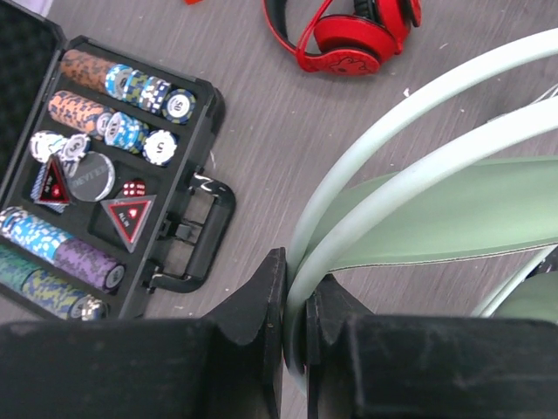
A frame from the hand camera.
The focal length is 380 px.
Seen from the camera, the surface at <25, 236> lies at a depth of 18 inches.
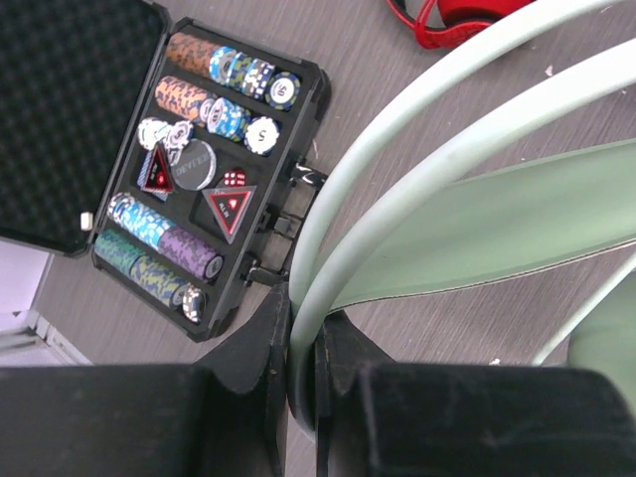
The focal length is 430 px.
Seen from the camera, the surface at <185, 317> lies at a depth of 19 inches.
